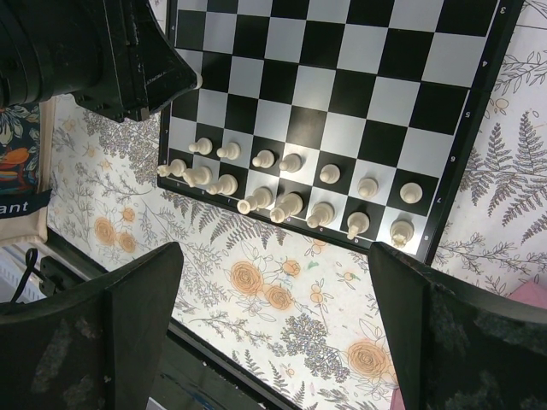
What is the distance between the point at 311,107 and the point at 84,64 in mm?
163

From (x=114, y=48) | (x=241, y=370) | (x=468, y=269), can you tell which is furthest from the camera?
(x=241, y=370)

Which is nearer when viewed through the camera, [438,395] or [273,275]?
[438,395]

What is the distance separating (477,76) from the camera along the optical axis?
22.4 centimetres

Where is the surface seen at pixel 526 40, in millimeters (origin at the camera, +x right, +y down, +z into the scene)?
(167, -113, 222)

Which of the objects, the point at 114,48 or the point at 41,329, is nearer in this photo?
the point at 41,329

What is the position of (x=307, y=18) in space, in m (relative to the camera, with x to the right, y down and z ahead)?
(0.024, -0.149, 0.259)

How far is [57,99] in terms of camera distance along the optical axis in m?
0.421

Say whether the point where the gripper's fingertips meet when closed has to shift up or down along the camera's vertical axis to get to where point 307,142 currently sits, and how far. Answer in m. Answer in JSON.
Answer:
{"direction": "up", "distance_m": 0.076}

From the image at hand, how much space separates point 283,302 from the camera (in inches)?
13.92

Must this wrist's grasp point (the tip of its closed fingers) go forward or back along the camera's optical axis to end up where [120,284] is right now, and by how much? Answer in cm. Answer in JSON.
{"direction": "back", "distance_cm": 5.4}

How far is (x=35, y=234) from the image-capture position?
503 millimetres

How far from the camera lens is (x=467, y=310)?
7.4 cm

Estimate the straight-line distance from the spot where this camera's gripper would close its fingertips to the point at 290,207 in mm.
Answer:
140

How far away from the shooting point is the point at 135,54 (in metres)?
0.209

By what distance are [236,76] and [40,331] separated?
0.272 meters

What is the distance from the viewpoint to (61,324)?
68mm

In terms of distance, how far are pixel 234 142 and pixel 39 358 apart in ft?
0.872

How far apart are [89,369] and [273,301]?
0.290 metres

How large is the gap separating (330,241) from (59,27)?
0.238m

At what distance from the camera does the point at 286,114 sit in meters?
0.285

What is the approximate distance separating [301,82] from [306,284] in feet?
0.624

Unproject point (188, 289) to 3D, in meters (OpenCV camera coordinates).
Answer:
(-0.107, 0.098, 0.406)

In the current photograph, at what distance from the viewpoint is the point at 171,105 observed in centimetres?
33.1

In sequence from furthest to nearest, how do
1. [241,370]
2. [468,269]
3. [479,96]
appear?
[241,370]
[468,269]
[479,96]

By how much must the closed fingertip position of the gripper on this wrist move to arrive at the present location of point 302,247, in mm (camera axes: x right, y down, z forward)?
(27, 18, 179)

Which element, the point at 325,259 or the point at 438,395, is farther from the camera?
the point at 325,259
